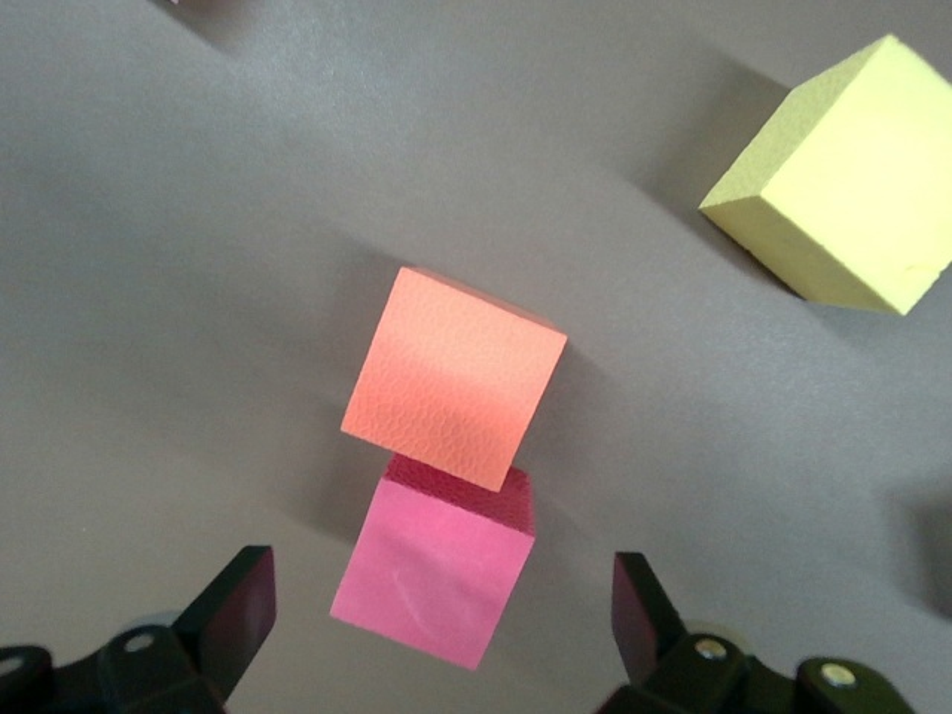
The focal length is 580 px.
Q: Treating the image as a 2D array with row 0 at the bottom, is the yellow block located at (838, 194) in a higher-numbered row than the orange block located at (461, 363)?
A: yes
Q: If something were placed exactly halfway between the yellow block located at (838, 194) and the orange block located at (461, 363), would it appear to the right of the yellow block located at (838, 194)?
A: no
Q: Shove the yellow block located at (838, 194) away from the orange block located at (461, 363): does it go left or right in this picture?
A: right
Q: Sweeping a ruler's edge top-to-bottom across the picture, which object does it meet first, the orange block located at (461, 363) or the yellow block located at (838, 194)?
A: the yellow block
